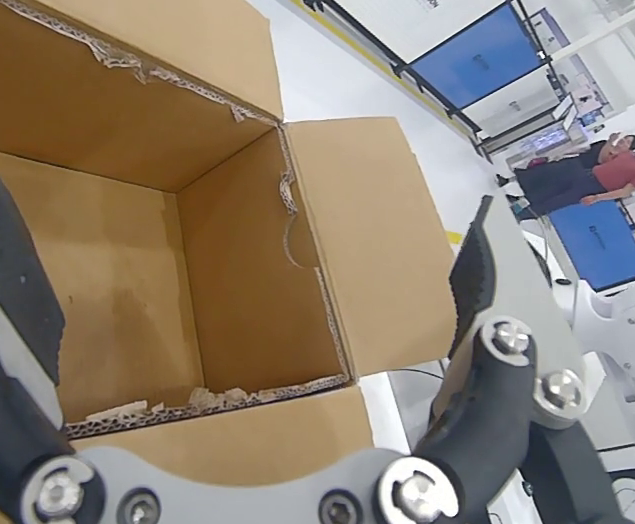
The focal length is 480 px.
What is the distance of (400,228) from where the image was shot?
1.418 ft

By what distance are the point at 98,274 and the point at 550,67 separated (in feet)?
17.338

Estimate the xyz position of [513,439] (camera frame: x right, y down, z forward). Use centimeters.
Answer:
(2.8, 2.6, 8.0)

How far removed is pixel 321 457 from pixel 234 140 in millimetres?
265

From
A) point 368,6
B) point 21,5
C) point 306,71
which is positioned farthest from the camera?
point 368,6

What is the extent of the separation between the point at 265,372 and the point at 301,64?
2.517 metres

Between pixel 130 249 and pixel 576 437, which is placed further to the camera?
pixel 130 249

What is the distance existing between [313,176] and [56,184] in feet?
0.741

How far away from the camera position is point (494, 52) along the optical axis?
4108 mm

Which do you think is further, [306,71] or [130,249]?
[306,71]

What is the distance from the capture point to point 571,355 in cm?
9.6

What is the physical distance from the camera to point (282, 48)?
2.495 metres

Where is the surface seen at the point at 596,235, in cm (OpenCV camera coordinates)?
(316.1, -32.5, 594.1)

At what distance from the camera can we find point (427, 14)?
3512 millimetres

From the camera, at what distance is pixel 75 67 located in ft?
0.923

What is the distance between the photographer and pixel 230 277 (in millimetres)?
445

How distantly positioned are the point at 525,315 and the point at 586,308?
49.3 cm

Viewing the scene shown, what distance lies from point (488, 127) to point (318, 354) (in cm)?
561.0

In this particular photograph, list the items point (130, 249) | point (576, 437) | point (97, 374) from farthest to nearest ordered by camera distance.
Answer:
1. point (130, 249)
2. point (97, 374)
3. point (576, 437)

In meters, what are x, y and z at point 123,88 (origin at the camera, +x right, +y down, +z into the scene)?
(-0.139, -0.124, 0.316)

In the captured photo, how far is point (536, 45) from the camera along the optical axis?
416.4 cm

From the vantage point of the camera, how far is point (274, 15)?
2.552 meters
